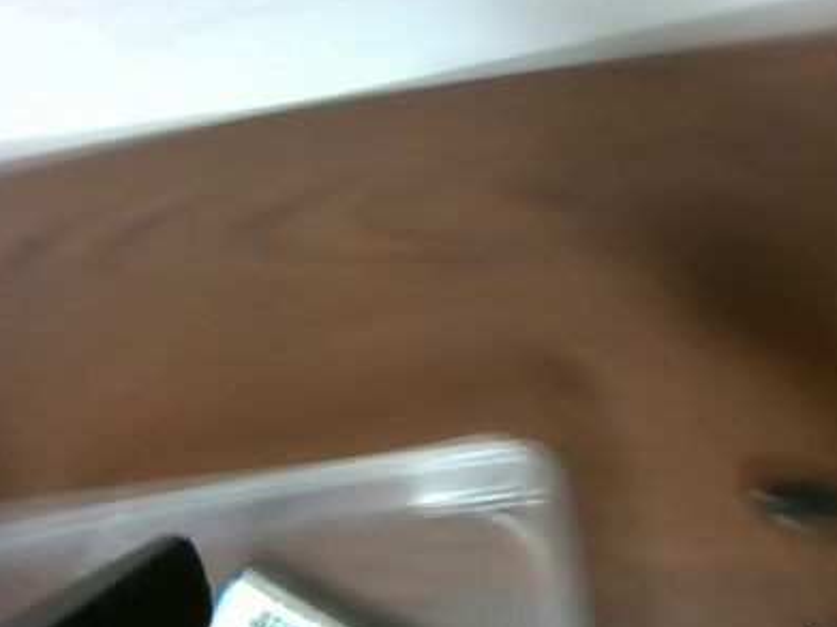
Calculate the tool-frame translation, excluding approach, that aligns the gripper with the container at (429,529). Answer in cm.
5.3 left, 19.1 down
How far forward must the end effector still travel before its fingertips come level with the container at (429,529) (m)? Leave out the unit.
0.240
